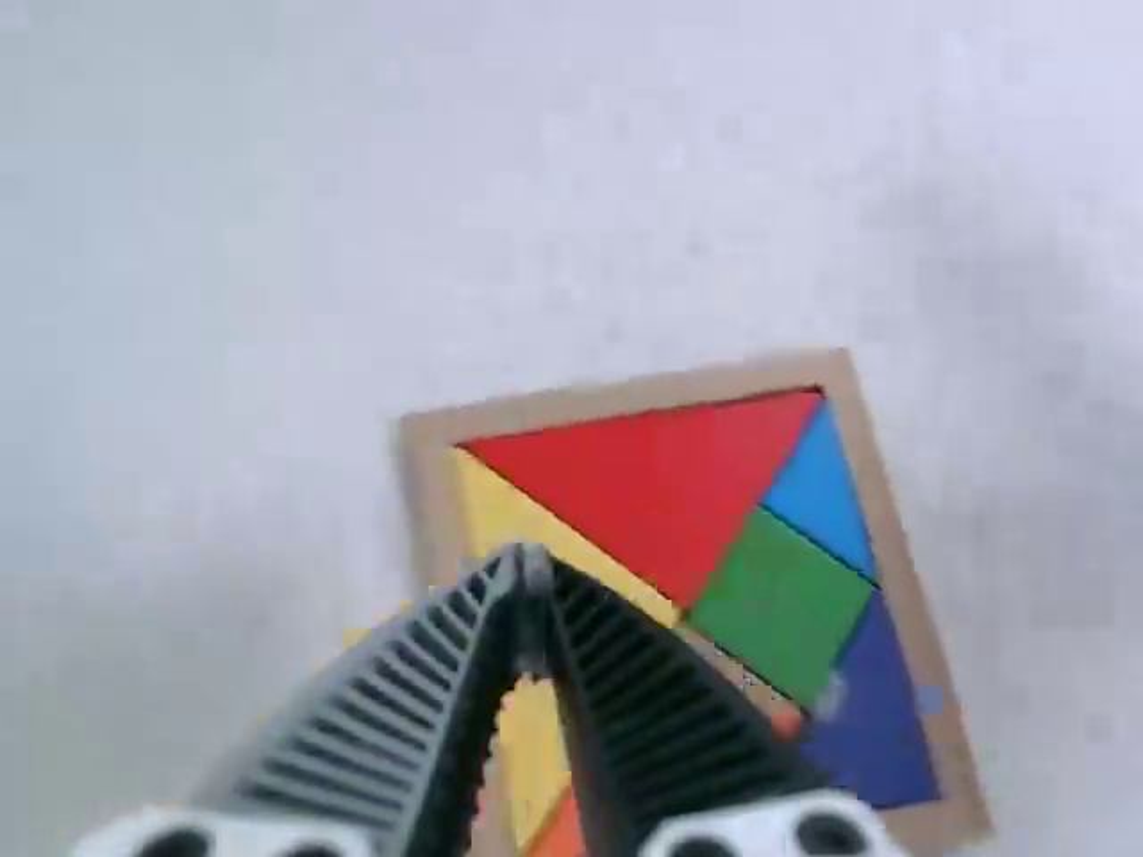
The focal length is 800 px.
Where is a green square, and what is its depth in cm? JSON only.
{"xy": [779, 607], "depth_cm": 19.1}
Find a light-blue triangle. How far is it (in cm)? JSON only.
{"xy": [811, 495], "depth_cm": 19.9}
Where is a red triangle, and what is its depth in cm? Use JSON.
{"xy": [661, 486], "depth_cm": 19.8}
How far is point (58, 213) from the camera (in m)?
0.22
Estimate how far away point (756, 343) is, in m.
0.22
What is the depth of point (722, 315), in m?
0.22
